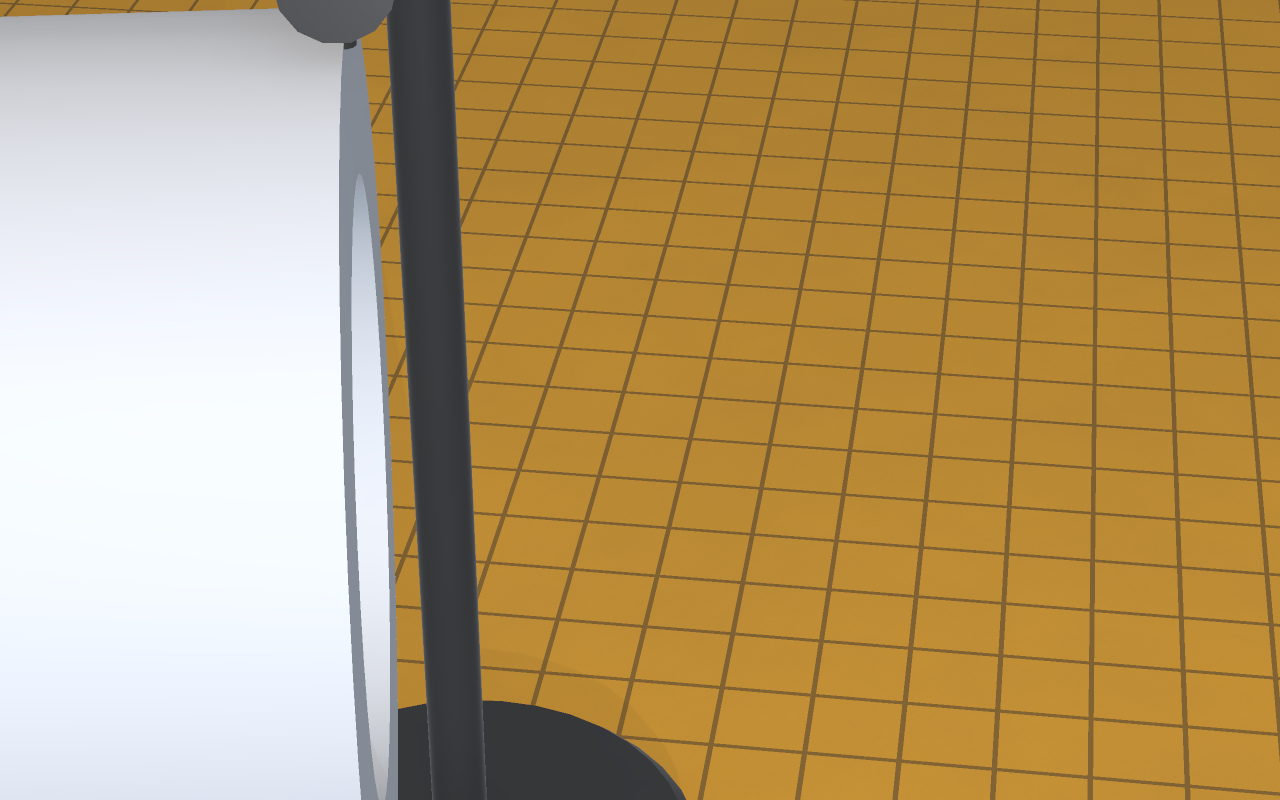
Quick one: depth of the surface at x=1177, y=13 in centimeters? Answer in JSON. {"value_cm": 99.3}
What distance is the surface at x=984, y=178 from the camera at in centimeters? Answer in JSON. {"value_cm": 88.2}
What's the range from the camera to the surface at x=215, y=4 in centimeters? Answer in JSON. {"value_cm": 100.5}
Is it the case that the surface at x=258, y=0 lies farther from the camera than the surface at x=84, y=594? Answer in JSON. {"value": true}
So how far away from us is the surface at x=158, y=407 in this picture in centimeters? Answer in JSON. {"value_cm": 27.5}
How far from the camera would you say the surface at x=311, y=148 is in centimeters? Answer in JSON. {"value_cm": 28.8}
